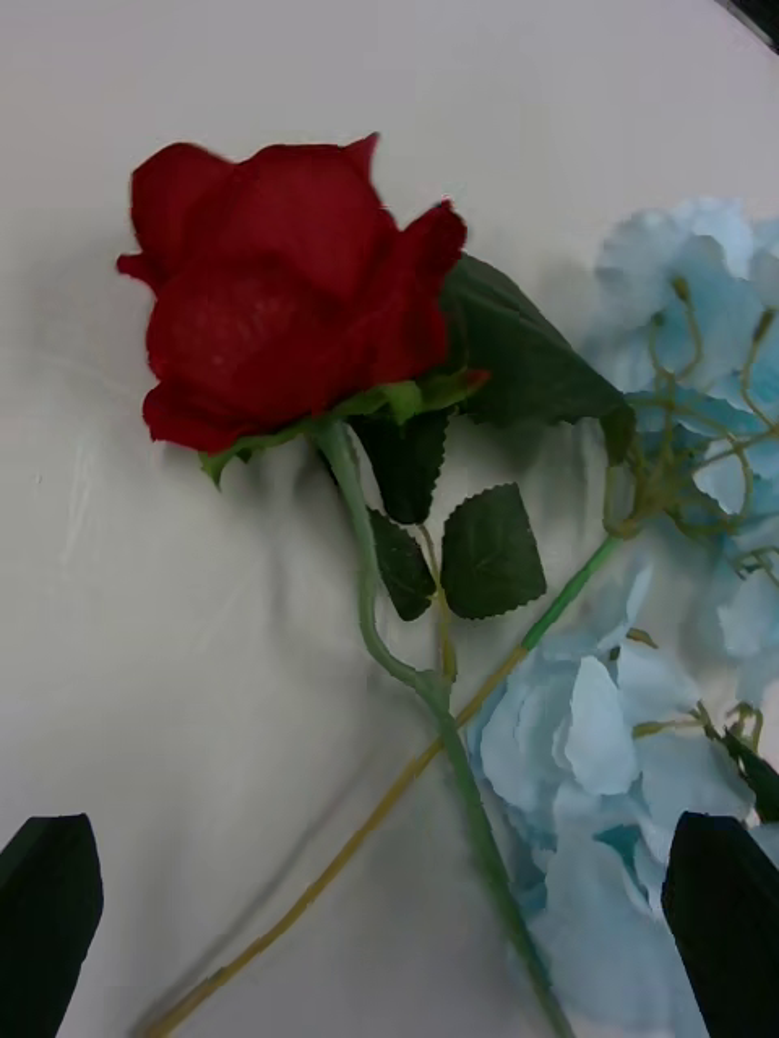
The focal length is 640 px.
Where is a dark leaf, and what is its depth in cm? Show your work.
Location: (490, 553)
Edge pixels: (469, 498), (504, 612)
Size in pixels = √((504 - 469)² + (612 - 498)²) = 119 px
Physical size ≈ 3.4 cm
Depth = focal length × physical size / size in pixels = 640 × 3.4 / 119 = 18.3 cm
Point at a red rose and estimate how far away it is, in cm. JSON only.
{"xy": [276, 286], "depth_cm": 13.3}
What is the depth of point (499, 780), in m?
0.186
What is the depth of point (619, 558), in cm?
24.4
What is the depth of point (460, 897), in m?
0.200
